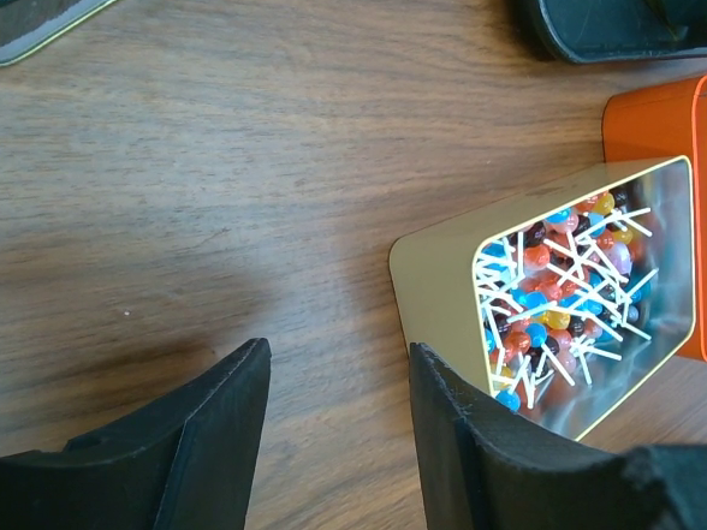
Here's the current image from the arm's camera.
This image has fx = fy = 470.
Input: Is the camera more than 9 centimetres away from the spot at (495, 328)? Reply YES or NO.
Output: YES
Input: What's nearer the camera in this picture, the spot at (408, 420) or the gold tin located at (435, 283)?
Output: gold tin located at (435, 283)
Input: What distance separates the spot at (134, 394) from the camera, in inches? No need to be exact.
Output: 6
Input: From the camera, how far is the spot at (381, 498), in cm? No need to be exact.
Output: 22
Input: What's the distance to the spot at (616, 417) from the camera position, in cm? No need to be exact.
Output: 34
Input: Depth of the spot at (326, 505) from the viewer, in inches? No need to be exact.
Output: 8
